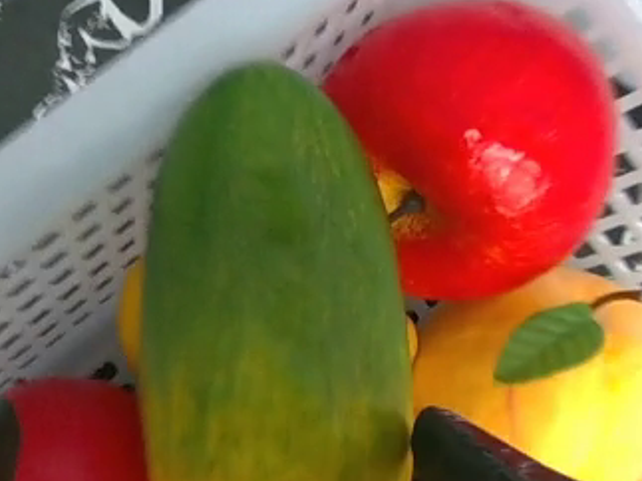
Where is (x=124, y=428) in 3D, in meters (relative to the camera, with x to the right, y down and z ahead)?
(-0.049, 0.047, 0.188)

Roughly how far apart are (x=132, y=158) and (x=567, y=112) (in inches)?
3.91

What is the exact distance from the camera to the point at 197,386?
0.452ft

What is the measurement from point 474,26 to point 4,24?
0.156m

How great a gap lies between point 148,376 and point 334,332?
0.127ft

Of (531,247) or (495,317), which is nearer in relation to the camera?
(531,247)

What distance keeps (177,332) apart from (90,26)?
0.533 feet

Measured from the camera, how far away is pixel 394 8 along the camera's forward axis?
0.650ft

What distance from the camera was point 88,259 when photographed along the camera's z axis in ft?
0.594

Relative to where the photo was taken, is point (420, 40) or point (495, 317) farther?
point (495, 317)

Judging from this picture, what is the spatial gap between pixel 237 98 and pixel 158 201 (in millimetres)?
25

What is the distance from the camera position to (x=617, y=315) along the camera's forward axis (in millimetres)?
216

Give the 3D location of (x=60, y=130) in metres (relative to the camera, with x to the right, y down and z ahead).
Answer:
(-0.051, -0.022, 0.151)

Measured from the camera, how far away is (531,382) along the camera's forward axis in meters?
0.202

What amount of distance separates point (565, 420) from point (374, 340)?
0.080 metres

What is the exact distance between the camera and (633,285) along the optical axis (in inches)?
9.59

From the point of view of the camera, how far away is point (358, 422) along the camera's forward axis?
0.137 metres

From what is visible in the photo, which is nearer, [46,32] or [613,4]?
[613,4]

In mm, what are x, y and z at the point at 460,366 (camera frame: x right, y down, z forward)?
(37, 34, 211)

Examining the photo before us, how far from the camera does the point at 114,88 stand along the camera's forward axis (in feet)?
0.510

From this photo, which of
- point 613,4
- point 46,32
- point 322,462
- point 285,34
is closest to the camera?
point 322,462

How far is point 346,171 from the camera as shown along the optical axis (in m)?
0.152

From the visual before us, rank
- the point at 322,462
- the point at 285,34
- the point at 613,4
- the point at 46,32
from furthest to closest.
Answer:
the point at 46,32
the point at 613,4
the point at 285,34
the point at 322,462
